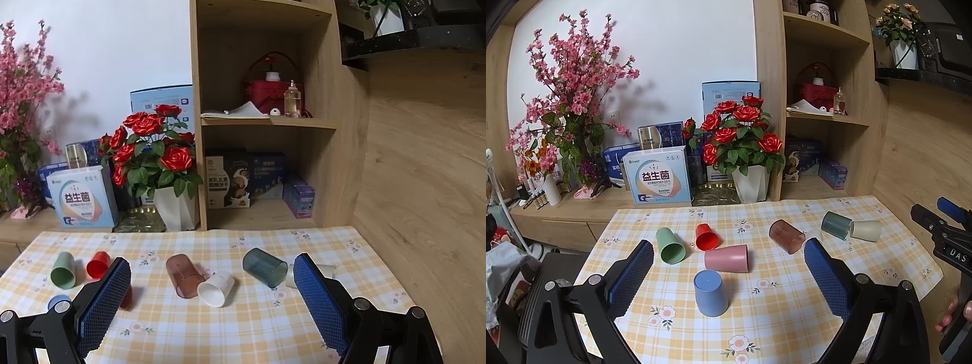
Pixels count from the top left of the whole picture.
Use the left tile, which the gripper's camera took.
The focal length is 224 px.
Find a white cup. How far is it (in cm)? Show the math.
Pixel: (217, 288)
Endpoints: (203, 281), (229, 294)
Span in pixels = sqrt((229 - 203)^2 + (294 - 281)^2) = 29 px
Physical span ≈ 5.7 cm
Depth = focal length * physical span / span in pixels = 224 * 5.7 / 29 = 44.0 cm
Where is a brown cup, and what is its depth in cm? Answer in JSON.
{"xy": [184, 275], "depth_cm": 45.1}
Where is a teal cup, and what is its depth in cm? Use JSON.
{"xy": [264, 267], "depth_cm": 47.7}
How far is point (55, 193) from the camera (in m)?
0.744
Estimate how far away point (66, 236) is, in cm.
70.8
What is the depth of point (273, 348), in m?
0.335
